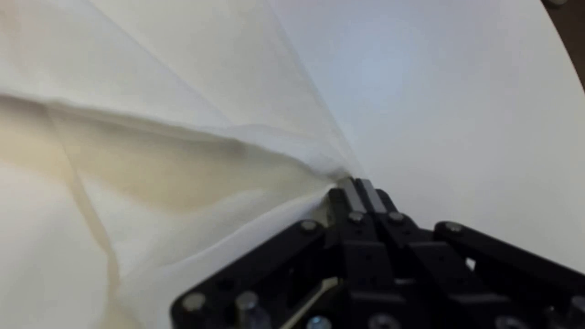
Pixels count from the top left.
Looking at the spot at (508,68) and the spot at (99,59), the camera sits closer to the spot at (99,59).
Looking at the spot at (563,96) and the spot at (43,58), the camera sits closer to the spot at (43,58).
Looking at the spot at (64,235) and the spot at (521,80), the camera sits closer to the spot at (64,235).
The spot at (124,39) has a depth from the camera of 19.3 centimetres.
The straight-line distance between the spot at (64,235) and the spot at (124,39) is 11.3 centimetres.
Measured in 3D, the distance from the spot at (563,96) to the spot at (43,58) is 31.5 centimetres.
